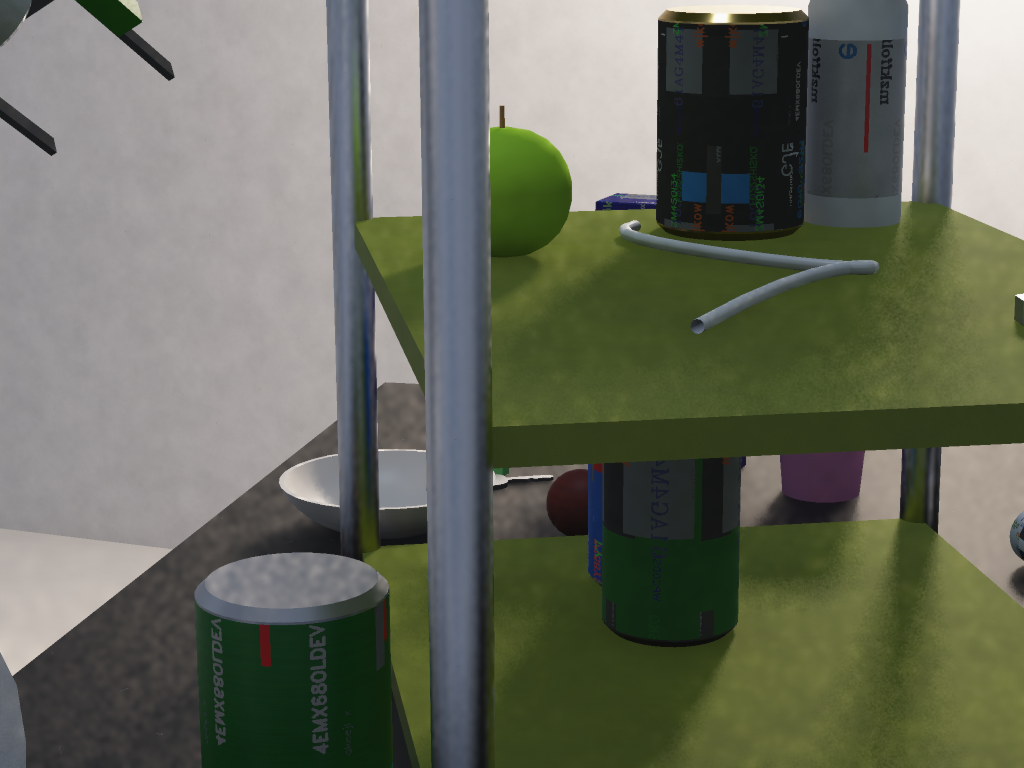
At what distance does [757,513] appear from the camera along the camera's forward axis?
126.0 centimetres

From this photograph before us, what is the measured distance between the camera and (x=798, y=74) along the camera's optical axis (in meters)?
1.029

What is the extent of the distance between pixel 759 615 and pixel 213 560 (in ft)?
1.047

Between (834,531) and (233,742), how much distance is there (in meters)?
0.483

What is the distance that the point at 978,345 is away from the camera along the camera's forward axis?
0.805 metres

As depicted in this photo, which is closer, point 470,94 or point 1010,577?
point 470,94

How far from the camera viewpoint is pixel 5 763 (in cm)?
67.2

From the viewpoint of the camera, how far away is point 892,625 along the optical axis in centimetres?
103.1

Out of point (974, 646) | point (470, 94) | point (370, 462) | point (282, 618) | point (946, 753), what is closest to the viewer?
point (470, 94)

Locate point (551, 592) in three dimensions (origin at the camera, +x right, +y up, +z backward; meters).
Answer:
(0.020, -0.107, -1.081)

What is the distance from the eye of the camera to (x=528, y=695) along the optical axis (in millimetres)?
946

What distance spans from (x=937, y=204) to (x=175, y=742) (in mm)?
504

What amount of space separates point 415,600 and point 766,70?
316 millimetres

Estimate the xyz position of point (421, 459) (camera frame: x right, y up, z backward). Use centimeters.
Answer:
(-5.5, -4.6, -129.2)

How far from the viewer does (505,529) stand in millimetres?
1233

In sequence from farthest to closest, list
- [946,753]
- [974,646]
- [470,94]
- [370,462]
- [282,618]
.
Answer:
[370,462], [974,646], [946,753], [282,618], [470,94]

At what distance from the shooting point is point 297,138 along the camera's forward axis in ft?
12.047

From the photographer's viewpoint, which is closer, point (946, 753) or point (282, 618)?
point (282, 618)

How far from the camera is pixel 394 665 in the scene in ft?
3.225

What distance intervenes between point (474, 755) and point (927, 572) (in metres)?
0.464

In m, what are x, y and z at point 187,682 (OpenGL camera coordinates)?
(-0.154, -0.141, -1.002)

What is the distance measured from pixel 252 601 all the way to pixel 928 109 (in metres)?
0.530

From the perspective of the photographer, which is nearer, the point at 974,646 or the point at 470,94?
the point at 470,94
